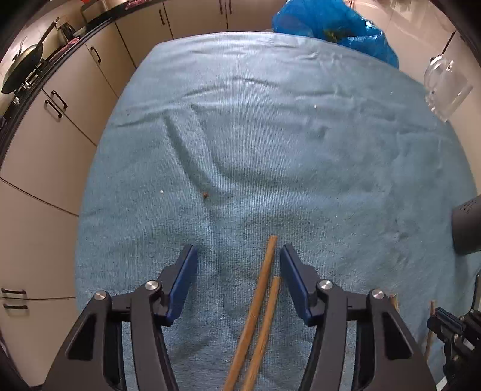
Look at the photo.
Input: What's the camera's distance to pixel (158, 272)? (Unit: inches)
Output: 4.7 in.
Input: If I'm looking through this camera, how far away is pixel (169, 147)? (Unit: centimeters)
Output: 15.2 cm.
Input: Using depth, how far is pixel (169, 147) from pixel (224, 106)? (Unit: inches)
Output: 2.6 in.
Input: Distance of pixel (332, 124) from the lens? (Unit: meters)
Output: 0.159 m.
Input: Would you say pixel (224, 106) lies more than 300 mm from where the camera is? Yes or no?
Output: No.
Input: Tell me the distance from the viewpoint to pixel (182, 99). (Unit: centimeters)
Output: 17.2 cm.
